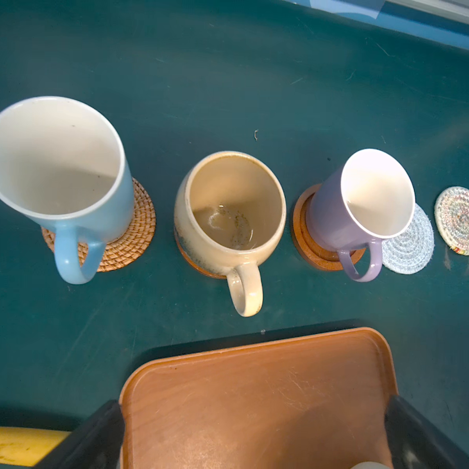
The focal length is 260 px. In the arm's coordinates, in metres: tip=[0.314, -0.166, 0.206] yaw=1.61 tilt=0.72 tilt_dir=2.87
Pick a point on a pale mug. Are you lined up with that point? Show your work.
Pale mug: pixel (230, 207)
Going straight down, the gripper lands at: (202, 351)
Gap right in the picture ≈ 0.026 m
Gap up in the picture ≈ 0.146 m
Picture right, in the arm's axes = (cos(yaw), sin(yaw)) = (cos(1.61), sin(1.61)) = (-0.039, 0.999)
Picture up, in the arm's axes = (-sin(yaw), cos(yaw)) = (-0.999, -0.039)
Move = gap right × picture right + gap up × picture up = 0.026 × (-0.039, 0.999) + 0.146 × (-0.999, -0.039) = (-0.147, 0.020) m
Goal = tip + move = (0.314, -0.166) + (-0.147, 0.020) = (0.167, -0.146) m
Length of the move = √((-0.147)² + 0.020²) = 0.148 m
Lined up (within 0.02 m)? 0.148 ≥ 0.02, so no
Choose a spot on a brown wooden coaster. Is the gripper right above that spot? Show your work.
Brown wooden coaster: pixel (321, 258)
Going straight down, the gripper lands at: (202, 351)
Gap right in the picture ≈ 0.141 m
Gap up in the picture ≈ 0.098 m
Picture right, in the arm's axes = (cos(yaw), sin(yaw)) = (cos(1.61), sin(1.61)) = (-0.039, 0.999)
Picture up, in the arm's axes = (-sin(yaw), cos(yaw)) = (-0.999, -0.039)
Move = gap right × picture right + gap up × picture up = 0.141 × (-0.039, 0.999) + 0.098 × (-0.999, -0.039) = (-0.103, 0.137) m
Goal = tip + move = (0.314, -0.166) + (-0.103, 0.137) = (0.211, -0.029) m
Length of the move = √((-0.103)² + 0.137²) = 0.171 m
Lined up (within 0.02 m)? 0.171 ≥ 0.02, so no
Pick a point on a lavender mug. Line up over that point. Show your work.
Lavender mug: pixel (362, 204)
Going straight down, the gripper lands at: (202, 351)
Gap right in the picture ≈ 0.184 m
Gap up in the picture ≈ 0.156 m
Picture right, in the arm's axes = (cos(yaw), sin(yaw)) = (cos(1.61), sin(1.61)) = (-0.039, 0.999)
Picture up, in the arm's axes = (-sin(yaw), cos(yaw)) = (-0.999, -0.039)
Move = gap right × picture right + gap up × picture up = 0.184 × (-0.039, 0.999) + 0.156 × (-0.999, -0.039) = (-0.163, 0.178) m
Goal = tip + move = (0.314, -0.166) + (-0.163, 0.178) = (0.151, 0.012) m
Length of the move = √((-0.163)² + 0.178²) = 0.241 m
Lined up before the move (within 0.02 m)? 0.241 ≥ 0.02, so no
